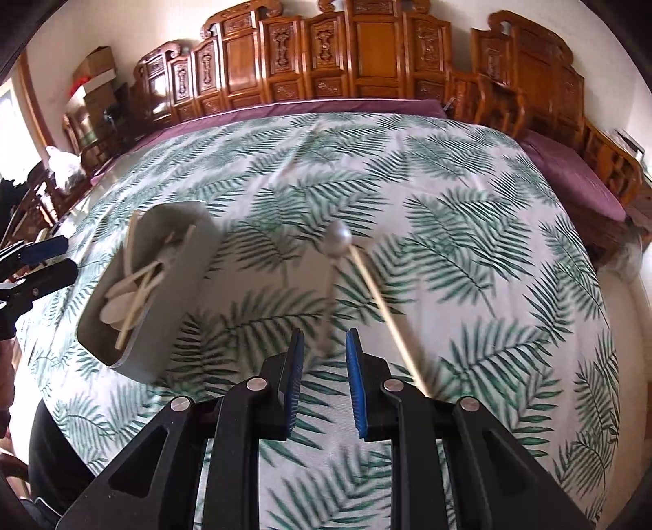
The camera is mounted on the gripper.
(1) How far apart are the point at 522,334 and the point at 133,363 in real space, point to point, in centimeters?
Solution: Looks like 35.8 centimeters.
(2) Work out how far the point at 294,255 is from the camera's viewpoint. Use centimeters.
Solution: Looks like 26.7 centimeters.
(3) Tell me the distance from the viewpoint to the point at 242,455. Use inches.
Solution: I'd say 1.9 inches.
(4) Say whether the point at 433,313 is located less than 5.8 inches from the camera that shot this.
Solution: no
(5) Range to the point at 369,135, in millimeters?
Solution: Roughly 435 millimeters.
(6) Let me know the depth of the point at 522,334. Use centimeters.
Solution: The point at 522,334 sits about 18.2 centimeters away.
